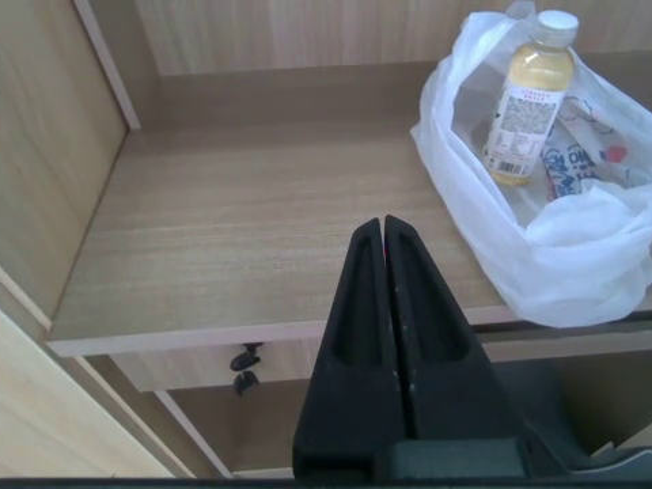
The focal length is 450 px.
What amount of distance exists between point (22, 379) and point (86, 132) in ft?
0.864

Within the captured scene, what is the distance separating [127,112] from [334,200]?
0.979 feet

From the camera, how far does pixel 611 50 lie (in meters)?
0.728

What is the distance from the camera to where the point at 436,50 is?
2.257 ft

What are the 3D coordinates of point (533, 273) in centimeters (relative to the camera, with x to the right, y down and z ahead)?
(16.7, 2.4, 35.3)

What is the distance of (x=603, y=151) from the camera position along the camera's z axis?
505 millimetres

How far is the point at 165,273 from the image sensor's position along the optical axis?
44.7 centimetres

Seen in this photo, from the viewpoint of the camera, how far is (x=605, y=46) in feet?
2.374

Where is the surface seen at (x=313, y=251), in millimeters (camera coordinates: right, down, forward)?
(-12, 8, 460)

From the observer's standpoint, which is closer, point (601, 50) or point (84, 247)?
point (84, 247)

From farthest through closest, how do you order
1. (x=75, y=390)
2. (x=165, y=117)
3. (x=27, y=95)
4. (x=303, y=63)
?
1. (x=303, y=63)
2. (x=165, y=117)
3. (x=75, y=390)
4. (x=27, y=95)

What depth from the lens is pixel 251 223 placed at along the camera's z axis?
0.486m

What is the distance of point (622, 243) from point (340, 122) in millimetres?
369

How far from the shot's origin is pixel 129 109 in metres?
0.577

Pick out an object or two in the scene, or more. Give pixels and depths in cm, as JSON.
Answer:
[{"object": "bag", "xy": [569, 245], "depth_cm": 35.1}]

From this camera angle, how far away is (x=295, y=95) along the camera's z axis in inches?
25.39

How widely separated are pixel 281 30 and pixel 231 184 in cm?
27.4

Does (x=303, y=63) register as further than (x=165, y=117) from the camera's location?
Yes
